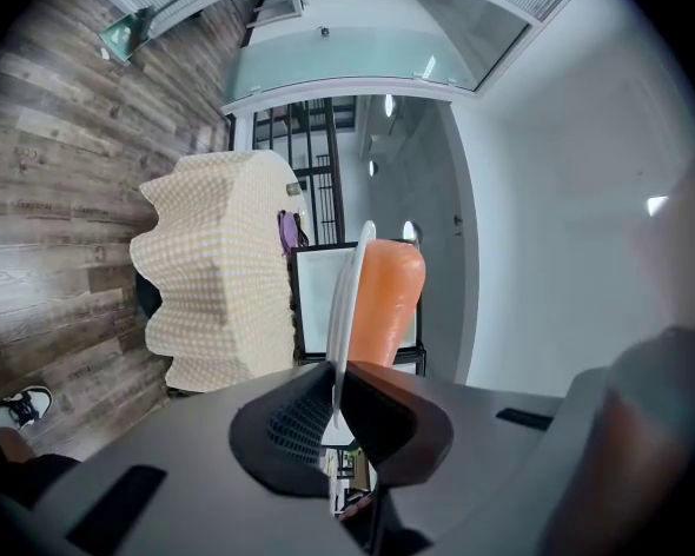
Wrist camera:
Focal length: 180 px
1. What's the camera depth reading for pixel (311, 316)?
60 centimetres.
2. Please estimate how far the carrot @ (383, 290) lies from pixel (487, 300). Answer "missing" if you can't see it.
172 centimetres.
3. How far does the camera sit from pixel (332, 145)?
124 centimetres.
